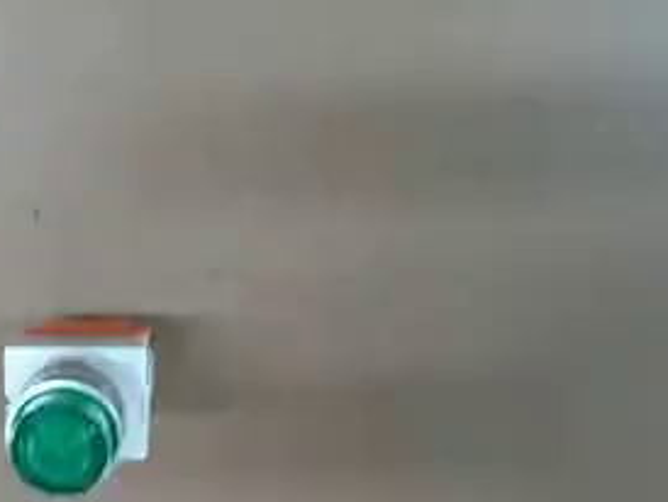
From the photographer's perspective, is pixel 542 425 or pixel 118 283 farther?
pixel 542 425

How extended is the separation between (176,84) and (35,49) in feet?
0.13

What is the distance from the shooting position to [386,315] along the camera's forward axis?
0.935ft

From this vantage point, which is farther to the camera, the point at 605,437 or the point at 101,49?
the point at 605,437

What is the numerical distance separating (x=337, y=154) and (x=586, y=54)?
74mm

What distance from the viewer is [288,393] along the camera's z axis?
0.28 metres

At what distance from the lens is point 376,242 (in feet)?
0.92

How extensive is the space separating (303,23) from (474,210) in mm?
72

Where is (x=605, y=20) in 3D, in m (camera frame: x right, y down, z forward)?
(0.073, -0.063, 0.283)

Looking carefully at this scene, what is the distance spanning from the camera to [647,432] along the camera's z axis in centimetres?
30.4

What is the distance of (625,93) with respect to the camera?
0.941ft

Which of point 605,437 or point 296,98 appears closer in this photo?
point 296,98

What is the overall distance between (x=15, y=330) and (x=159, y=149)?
0.222 ft

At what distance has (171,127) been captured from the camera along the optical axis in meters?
0.27

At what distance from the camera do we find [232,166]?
0.889ft

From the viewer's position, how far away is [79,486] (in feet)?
0.66

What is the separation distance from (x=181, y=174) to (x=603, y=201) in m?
0.12

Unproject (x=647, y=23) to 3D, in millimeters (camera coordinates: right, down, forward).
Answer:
(84, -62, 285)

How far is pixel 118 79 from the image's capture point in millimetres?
262

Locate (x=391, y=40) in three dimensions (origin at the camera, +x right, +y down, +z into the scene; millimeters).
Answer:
(15, -58, 274)

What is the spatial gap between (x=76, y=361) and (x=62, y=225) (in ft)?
0.17
